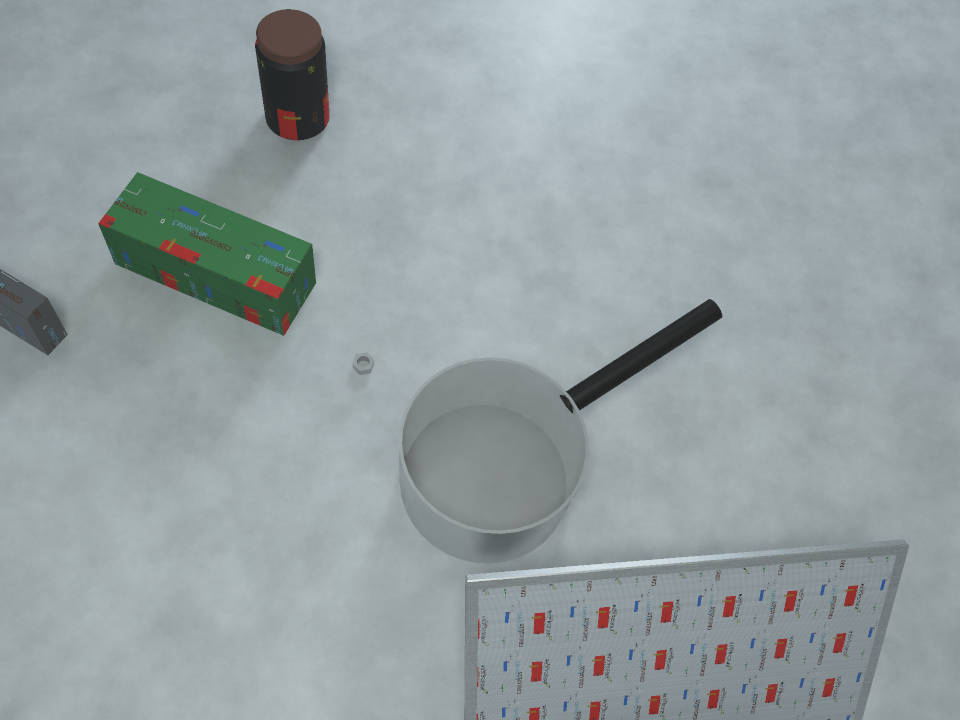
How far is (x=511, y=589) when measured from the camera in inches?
30.03

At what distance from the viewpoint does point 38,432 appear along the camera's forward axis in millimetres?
978

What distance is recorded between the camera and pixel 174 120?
1167 mm

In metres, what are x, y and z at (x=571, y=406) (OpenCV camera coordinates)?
(0.084, 0.043, 0.938)

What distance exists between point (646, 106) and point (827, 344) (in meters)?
0.36

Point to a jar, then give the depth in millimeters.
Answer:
[293, 74], 1070 millimeters

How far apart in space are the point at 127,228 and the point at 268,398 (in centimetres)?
21.6

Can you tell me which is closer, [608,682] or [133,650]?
[608,682]

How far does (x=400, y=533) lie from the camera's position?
963 millimetres

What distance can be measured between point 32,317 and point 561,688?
588 millimetres

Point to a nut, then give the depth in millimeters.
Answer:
(363, 358), 1040 millimeters

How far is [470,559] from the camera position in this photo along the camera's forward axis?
0.95m

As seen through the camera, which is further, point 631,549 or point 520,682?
point 631,549

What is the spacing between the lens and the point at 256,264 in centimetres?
100.0

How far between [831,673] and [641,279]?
0.45 meters

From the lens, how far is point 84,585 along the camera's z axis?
3.001 feet

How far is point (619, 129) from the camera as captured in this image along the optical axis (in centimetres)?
121.9

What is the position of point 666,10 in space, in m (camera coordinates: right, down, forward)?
(0.240, -0.450, 1.320)

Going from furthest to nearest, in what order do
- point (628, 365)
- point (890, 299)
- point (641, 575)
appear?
point (890, 299) > point (628, 365) > point (641, 575)
